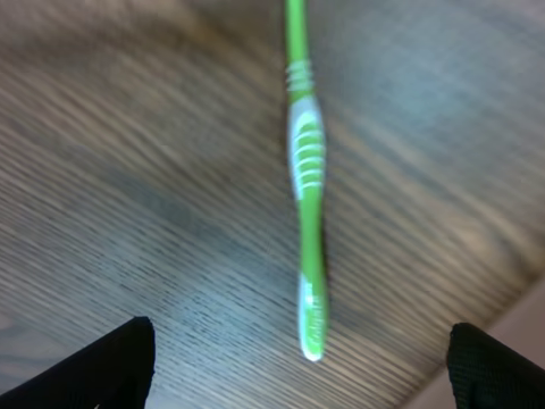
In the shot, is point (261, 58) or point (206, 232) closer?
point (261, 58)

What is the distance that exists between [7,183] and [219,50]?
0.105 metres

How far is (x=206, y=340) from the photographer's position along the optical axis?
178 millimetres

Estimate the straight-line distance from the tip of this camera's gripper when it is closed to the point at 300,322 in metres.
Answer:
0.075

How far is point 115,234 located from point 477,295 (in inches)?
6.54

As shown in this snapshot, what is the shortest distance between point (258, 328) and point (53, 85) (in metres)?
0.133

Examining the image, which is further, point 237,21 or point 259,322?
point 259,322

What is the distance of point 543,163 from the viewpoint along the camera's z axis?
0.476 feet

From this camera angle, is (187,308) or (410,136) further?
(187,308)

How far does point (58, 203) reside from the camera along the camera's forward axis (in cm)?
16.3

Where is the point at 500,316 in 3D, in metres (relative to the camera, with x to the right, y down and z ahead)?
(0.109, 0.053, 0.166)

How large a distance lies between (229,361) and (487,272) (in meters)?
0.129

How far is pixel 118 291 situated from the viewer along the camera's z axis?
6.83 inches

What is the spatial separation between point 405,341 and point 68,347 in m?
0.162

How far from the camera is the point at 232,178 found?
6.13 inches

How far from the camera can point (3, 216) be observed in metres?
0.166

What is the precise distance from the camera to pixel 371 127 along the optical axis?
146mm

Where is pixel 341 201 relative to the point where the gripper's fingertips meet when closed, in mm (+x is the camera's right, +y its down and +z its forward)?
(22, -35, 60)

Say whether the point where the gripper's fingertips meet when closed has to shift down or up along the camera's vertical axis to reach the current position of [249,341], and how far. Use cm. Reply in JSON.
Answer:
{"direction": "down", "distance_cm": 3.1}

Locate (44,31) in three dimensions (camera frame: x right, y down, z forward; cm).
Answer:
(-8.5, -6.5, 14.4)

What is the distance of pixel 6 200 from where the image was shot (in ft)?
0.538

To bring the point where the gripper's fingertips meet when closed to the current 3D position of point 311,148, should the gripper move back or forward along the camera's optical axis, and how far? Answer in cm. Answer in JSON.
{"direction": "forward", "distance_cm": 4.4}

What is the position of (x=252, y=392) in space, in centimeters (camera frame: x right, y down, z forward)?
(-1.0, 9.4, 18.6)

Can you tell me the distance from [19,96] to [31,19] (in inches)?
1.13

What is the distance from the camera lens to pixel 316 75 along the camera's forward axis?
5.60 inches
